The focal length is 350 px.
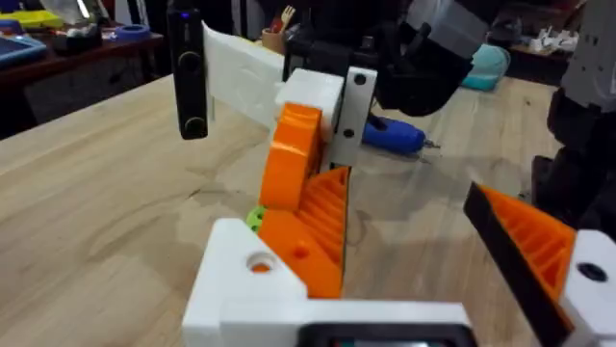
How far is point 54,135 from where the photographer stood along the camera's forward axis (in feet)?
1.73

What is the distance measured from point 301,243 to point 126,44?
1.53 meters

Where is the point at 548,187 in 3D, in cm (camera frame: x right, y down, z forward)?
(28.9, 1.2, 41.7)

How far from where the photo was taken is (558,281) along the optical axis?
0.347 feet

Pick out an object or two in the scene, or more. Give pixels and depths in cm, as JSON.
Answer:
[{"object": "blue screwdriver", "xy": [394, 137], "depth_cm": 51.7}]

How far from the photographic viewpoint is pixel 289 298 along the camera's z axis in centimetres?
8.9

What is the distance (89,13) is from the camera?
140.5 cm

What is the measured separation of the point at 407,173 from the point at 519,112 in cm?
35.8

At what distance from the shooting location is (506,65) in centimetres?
75.4

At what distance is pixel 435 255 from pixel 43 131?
1.911ft

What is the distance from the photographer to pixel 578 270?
4.20 inches

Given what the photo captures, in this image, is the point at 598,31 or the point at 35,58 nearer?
the point at 598,31

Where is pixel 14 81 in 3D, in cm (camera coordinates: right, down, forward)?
(-90.2, -29.7, 108.9)

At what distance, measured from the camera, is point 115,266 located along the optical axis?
341 millimetres

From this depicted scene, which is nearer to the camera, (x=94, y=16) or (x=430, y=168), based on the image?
(x=430, y=168)

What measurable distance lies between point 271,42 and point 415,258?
26.45 inches

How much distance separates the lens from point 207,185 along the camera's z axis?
45.1 centimetres

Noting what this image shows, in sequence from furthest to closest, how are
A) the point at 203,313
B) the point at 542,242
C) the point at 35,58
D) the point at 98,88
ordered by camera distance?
the point at 98,88
the point at 35,58
the point at 542,242
the point at 203,313
